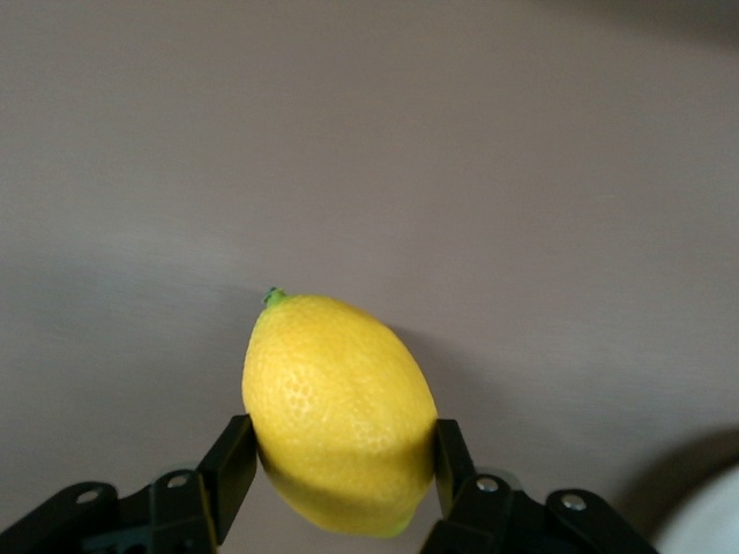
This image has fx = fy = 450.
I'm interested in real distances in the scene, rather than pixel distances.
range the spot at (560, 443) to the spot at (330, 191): 16.9 cm
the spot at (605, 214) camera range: 22.7 cm
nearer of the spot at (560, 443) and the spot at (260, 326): The spot at (260, 326)
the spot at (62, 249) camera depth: 23.3 cm
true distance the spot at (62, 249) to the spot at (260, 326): 15.8 cm
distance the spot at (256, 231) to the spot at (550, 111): 16.7 cm
